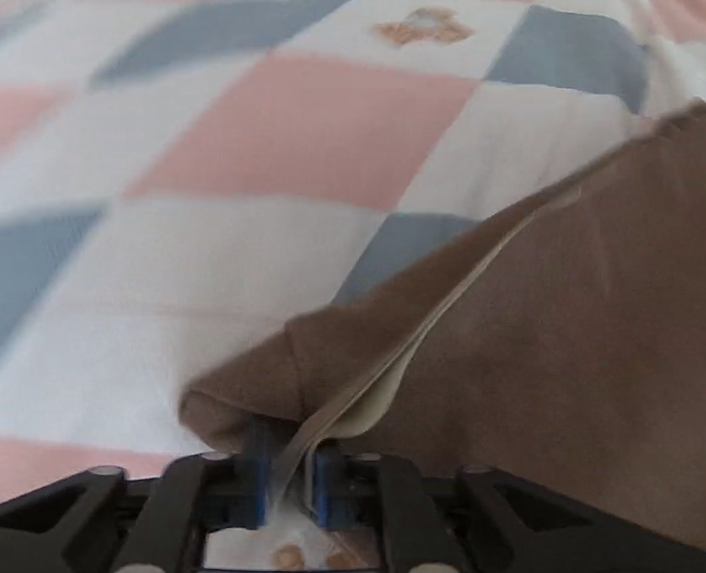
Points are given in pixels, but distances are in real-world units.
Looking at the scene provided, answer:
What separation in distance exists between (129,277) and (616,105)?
32.6cm

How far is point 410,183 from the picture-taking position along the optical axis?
0.246 meters

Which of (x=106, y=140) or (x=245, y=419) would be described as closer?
(x=245, y=419)

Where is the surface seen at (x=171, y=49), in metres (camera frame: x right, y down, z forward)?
(-0.121, -0.167, 0.303)

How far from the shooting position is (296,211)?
0.230m

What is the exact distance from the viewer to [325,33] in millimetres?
313

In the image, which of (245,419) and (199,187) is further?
(199,187)

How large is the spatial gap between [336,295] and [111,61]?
24.5cm

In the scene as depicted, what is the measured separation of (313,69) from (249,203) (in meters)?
0.113

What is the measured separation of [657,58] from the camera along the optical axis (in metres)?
0.351

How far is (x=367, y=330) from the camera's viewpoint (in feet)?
0.578

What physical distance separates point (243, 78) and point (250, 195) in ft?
0.314

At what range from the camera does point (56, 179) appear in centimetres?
23.8

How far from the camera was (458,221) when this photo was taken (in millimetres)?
238

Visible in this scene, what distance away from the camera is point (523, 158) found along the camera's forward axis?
264mm

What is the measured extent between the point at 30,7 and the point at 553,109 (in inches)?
17.88

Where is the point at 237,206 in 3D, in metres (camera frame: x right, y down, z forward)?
(-0.054, -0.038, 0.228)

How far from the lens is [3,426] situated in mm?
173

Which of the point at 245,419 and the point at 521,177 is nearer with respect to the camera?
the point at 245,419

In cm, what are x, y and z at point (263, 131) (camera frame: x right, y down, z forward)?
(-4.6, -8.3, 25.4)

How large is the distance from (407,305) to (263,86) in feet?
0.558

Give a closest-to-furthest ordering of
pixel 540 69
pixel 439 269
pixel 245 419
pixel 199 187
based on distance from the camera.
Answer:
pixel 245 419 → pixel 439 269 → pixel 199 187 → pixel 540 69

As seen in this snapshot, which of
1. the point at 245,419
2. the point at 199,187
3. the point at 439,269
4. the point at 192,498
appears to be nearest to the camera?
the point at 192,498
